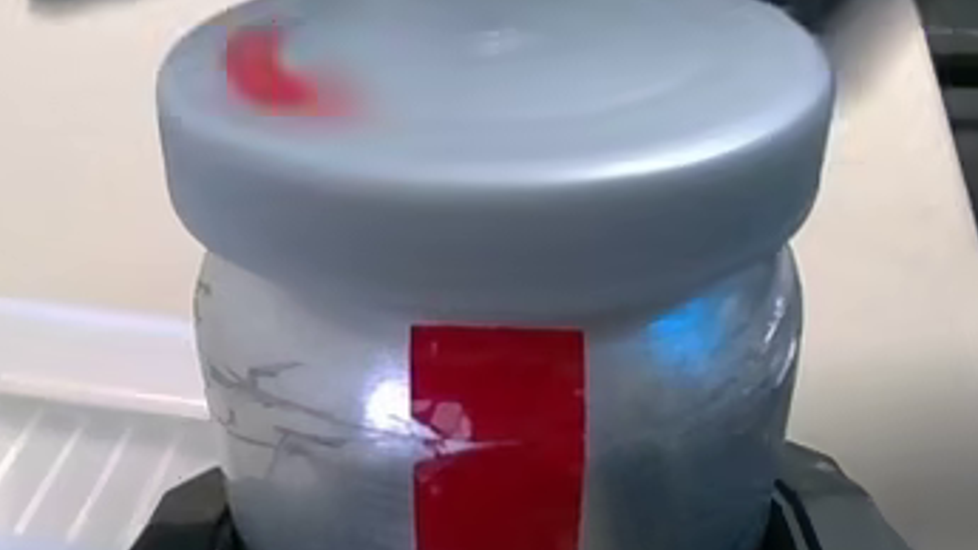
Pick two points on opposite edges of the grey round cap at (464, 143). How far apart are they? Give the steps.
Actual size: about 4.6 cm
Endpoints: (163, 143), (823, 143)
Size in the image = 823 - 163 = 660 px
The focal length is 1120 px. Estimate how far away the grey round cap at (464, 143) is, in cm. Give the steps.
Distance from the camera = focal length * actual size / size in the image = 1120 * 4.6 / 660 = 7.8 cm
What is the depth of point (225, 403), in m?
0.09
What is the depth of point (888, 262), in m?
0.39
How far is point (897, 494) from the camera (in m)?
0.29
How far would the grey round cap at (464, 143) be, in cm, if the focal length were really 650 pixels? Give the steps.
Distance from the camera = focal length * actual size / size in the image = 650 * 4.6 / 660 = 4.5 cm
